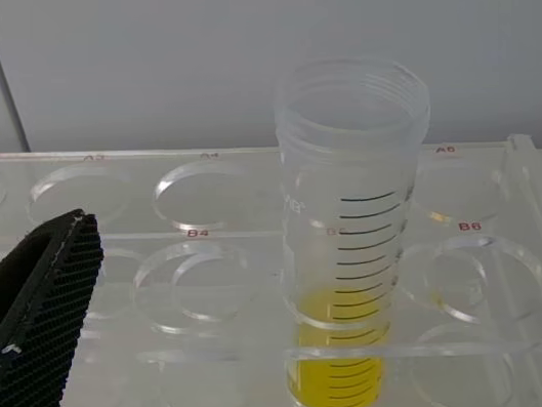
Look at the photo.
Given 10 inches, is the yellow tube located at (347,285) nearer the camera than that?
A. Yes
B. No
A.
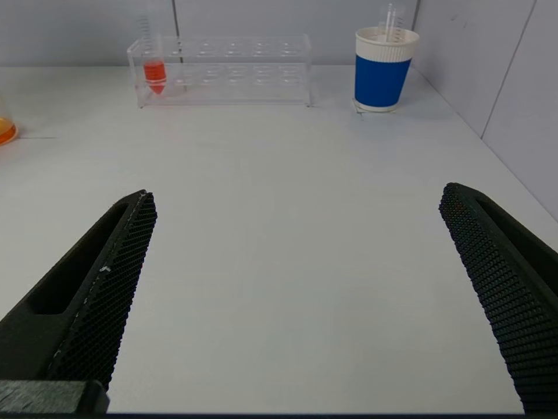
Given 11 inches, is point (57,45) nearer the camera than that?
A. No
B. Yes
A.
